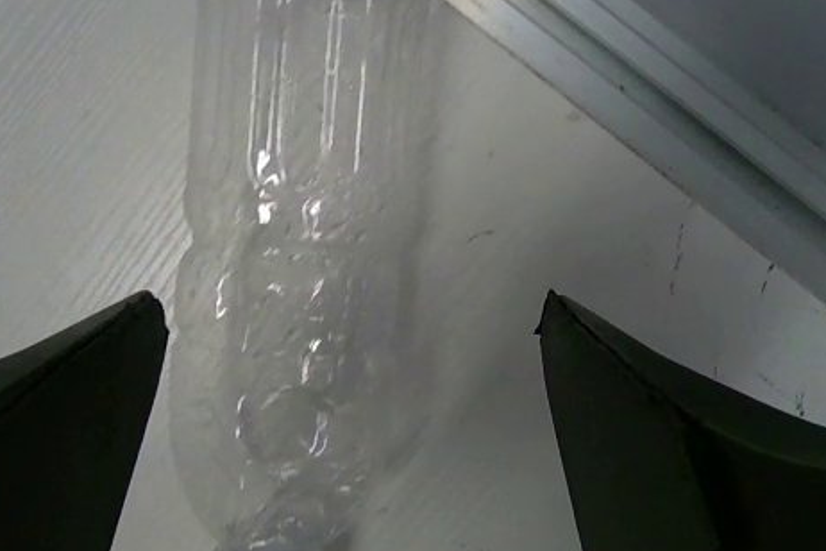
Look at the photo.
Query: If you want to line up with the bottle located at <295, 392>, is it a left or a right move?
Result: left
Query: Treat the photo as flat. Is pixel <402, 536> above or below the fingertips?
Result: below
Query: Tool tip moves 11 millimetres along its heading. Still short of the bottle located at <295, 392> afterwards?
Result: yep
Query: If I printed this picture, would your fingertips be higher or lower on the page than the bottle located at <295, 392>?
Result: higher
